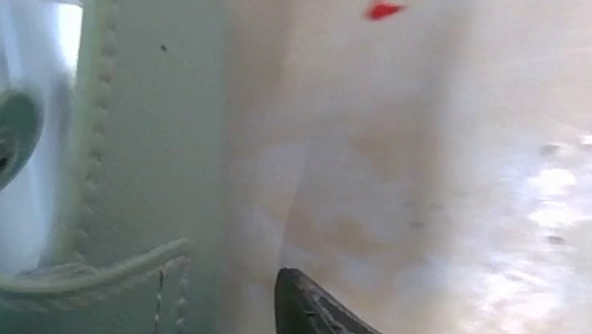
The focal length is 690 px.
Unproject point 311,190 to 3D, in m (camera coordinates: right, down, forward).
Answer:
(0.003, 0.005, 0.149)

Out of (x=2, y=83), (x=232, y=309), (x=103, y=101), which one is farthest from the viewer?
(x=232, y=309)

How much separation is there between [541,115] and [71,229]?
93 mm

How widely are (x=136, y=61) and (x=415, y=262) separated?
0.08 m

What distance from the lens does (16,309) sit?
0.275 feet

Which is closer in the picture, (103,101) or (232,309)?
(103,101)

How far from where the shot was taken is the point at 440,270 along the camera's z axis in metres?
0.15

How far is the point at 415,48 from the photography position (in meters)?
0.14

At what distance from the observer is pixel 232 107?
0.483 feet

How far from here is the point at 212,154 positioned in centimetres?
12.5

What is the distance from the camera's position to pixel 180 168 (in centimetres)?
11.5

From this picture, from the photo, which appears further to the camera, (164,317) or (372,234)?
(372,234)

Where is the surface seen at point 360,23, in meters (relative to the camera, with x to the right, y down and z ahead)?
(0.012, -0.028, 0.141)

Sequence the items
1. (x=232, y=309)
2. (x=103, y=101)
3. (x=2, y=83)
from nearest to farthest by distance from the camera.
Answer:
(x=103, y=101), (x=2, y=83), (x=232, y=309)

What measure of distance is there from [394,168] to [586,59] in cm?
4.0

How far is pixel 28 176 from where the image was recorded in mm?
133

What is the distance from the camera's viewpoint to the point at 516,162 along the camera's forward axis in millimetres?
143

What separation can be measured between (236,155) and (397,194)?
3.4 centimetres

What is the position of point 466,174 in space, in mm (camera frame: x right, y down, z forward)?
(33, 2, 144)

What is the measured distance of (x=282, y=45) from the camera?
14.4 cm

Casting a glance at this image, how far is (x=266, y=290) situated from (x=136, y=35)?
2.84 inches

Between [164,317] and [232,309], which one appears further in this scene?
[232,309]
